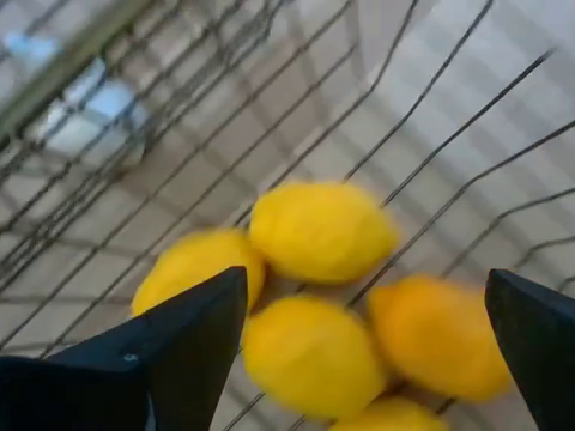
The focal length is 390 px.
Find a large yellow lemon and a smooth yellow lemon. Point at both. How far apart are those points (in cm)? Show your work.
Large yellow lemon: pixel (434, 334), depth ~ 16.9 cm
Smooth yellow lemon: pixel (392, 413), depth ~ 18.1 cm
Offset across the image ~ 4.4 cm
Depth offset = 18.1 - 16.9 = 1.2 cm
Total distance = sqrt(offset across the image**2 + depth offset**2) = sqrt(4.4**2 + 1.2**2) = 4.6 cm
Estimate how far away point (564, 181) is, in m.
0.22
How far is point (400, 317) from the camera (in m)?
0.17
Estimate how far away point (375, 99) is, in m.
0.22
